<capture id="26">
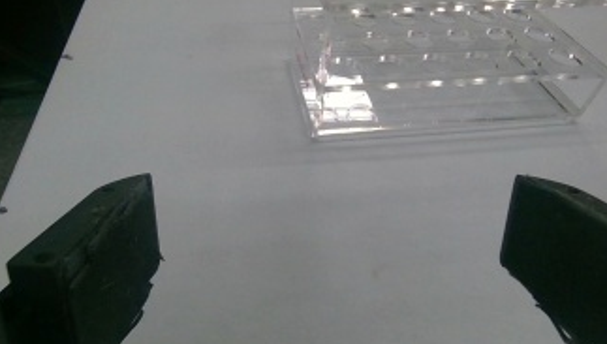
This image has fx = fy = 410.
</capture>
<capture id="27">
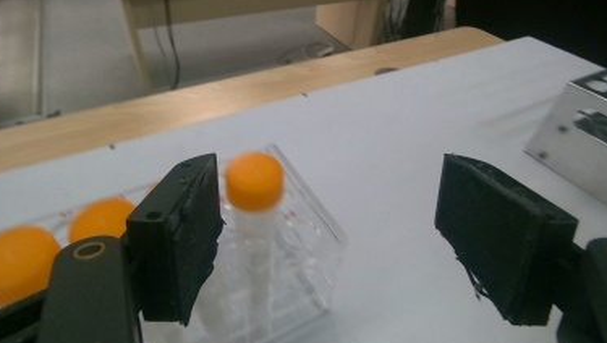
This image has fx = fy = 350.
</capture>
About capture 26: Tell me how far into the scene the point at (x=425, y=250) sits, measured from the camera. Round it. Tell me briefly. It's roughly 0.17 meters from the lens.
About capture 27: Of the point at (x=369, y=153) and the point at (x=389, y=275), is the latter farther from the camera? nope
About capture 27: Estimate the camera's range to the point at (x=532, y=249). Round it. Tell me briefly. Maybe 0.07 meters.
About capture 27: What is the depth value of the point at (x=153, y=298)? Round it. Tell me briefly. It's 0.07 meters away.
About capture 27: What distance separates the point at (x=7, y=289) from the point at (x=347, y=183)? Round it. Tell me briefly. Estimated: 0.23 meters.
